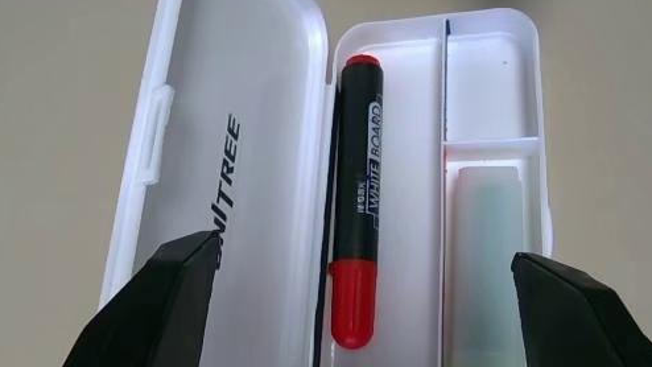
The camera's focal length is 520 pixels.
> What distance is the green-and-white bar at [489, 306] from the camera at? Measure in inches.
Close to 7.4 in.
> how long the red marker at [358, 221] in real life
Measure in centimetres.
Estimated 12.6 cm.
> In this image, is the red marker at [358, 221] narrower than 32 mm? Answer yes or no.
yes
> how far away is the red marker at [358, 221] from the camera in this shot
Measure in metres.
About 0.204 m.
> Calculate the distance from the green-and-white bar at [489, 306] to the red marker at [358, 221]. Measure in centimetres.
5.9 cm or so.
